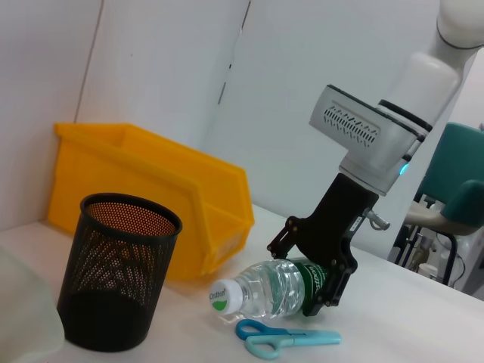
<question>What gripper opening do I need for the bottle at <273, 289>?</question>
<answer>57 millimeters</answer>
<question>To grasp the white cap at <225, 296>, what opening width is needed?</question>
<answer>32 millimeters</answer>
